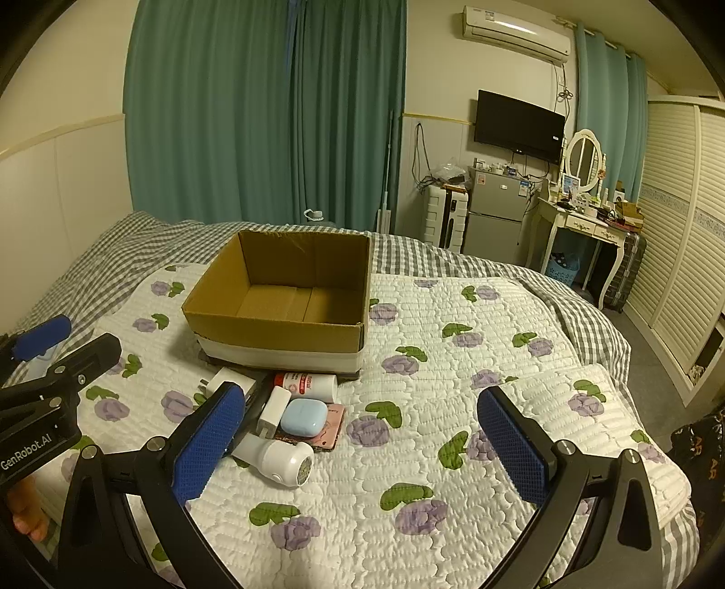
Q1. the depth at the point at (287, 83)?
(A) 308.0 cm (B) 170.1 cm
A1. (B) 170.1 cm

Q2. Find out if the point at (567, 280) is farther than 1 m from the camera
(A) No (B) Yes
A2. (B) Yes

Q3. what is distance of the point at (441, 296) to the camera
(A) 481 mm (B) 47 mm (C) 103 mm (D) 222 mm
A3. (A) 481 mm

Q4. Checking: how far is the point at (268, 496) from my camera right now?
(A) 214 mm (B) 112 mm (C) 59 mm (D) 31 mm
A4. (A) 214 mm

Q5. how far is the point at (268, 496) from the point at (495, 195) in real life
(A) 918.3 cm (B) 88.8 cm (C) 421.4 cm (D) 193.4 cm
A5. (D) 193.4 cm

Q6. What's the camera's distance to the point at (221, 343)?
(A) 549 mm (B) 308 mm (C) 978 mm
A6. (B) 308 mm

